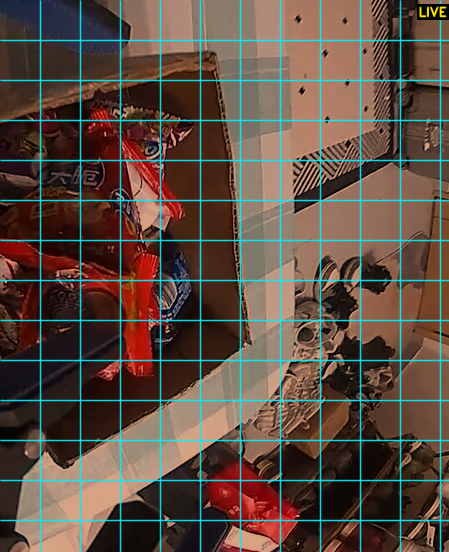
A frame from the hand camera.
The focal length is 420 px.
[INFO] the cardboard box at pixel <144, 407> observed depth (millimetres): 304
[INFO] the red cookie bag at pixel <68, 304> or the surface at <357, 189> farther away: surface at <357, 189>
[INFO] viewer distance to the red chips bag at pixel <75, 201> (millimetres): 188
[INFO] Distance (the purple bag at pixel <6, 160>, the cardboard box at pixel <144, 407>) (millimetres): 200
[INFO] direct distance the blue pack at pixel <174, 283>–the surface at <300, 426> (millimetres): 1560
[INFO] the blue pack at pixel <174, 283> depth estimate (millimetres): 340
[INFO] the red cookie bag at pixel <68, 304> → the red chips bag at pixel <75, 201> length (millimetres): 73
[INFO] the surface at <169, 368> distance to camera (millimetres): 338
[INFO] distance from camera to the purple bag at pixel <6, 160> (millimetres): 187
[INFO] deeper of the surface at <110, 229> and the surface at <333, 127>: surface at <333, 127>
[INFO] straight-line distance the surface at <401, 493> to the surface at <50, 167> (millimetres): 2085
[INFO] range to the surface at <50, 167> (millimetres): 195
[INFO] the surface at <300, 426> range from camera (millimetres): 1715
